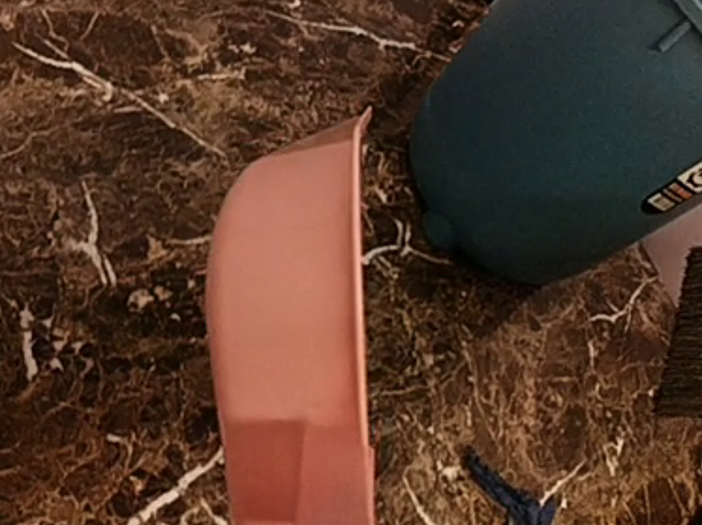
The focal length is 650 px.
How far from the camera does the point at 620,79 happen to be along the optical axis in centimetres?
34.9

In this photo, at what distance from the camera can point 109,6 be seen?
1.466 feet

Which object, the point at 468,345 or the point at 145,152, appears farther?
the point at 468,345

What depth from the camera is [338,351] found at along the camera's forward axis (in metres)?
0.121

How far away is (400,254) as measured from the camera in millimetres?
481

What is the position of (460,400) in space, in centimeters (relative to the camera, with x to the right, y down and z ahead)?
(7.8, 9.7, 44.2)

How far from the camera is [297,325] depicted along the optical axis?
0.403 feet

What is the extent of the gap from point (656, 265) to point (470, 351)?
15.27 inches

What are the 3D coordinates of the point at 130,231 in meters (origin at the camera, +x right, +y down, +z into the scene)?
(-0.130, -0.018, 0.365)

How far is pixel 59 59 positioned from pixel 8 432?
0.846 ft

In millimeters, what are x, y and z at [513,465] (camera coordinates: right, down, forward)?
(117, 145, 437)

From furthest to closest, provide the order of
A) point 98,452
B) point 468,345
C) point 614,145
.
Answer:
point 468,345 → point 614,145 → point 98,452

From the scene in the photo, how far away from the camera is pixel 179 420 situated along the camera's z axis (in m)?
0.325

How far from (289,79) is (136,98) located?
5.62 inches

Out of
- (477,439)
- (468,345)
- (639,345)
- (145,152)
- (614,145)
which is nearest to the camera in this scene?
(614,145)

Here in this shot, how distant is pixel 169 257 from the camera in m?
0.372

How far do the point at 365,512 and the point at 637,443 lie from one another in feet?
1.714

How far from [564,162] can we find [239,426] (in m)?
0.329

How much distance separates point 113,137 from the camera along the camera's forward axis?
390mm

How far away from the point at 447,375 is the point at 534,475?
0.102 meters

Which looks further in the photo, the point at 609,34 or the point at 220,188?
the point at 220,188

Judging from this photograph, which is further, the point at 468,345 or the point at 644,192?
the point at 468,345

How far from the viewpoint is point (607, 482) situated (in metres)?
0.485
